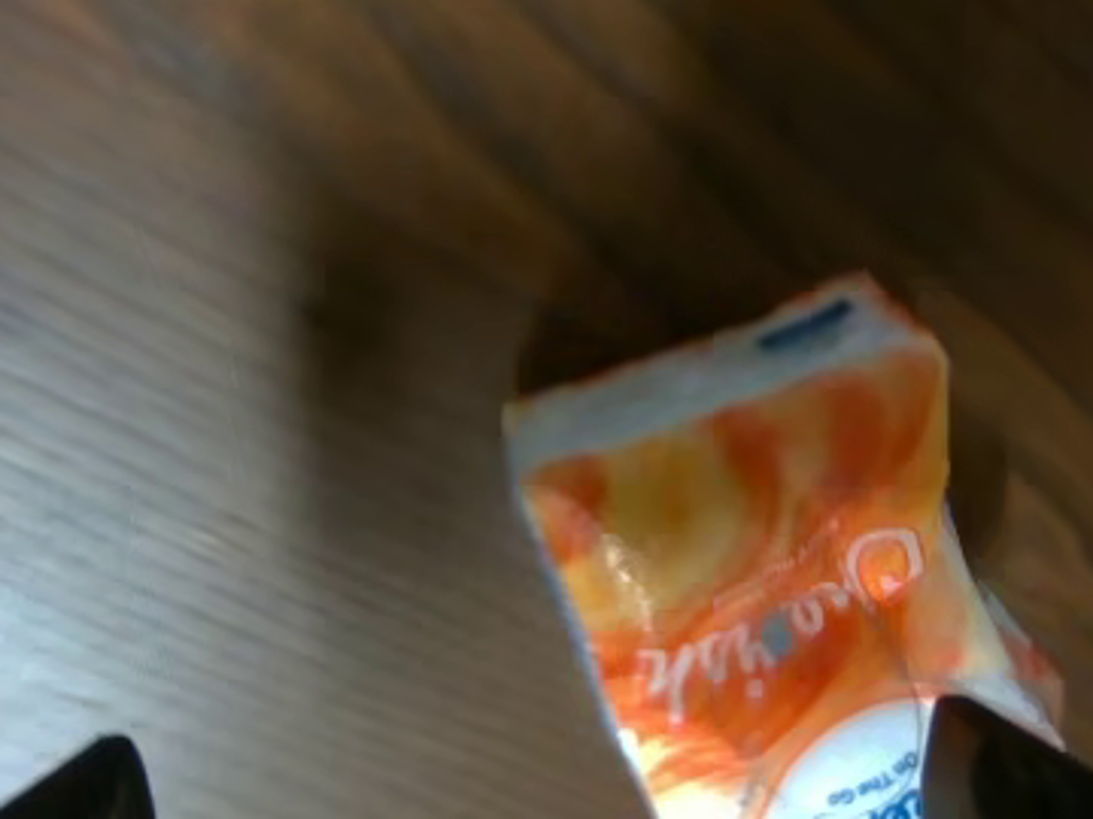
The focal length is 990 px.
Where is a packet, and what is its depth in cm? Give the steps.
Location: (733, 468)
Edges: (593, 663), (952, 529)
Span in pixels = √((952 - 593)² + (663 - 529)²) = 383 px
Physical span ≈ 4.8 cm
Distance = focal length × physical span / span in pixels = 990 × 4.8 / 383 = 12.4 cm
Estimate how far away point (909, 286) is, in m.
0.150
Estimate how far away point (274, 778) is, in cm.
14.9
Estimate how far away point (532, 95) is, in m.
0.133
